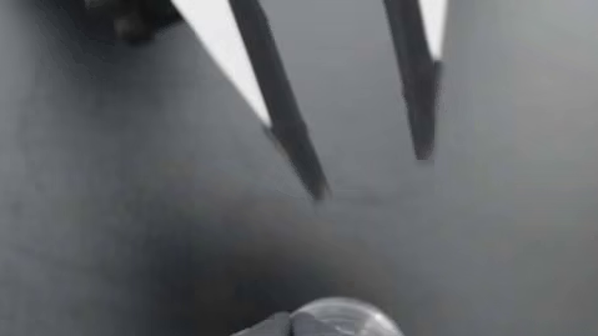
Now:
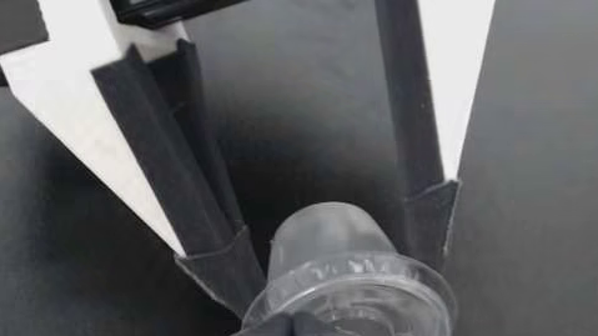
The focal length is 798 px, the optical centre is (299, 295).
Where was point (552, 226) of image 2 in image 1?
out of view
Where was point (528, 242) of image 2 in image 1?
out of view
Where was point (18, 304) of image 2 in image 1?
out of view
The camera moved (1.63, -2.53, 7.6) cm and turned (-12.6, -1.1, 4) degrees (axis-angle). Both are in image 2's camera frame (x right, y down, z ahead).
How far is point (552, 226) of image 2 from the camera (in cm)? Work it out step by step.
In image 1: out of view, so can't triangulate
Depth ≈ 20.6 cm
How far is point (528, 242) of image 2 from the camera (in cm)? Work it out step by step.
In image 1: out of view, so can't triangulate
Depth ≈ 20.3 cm
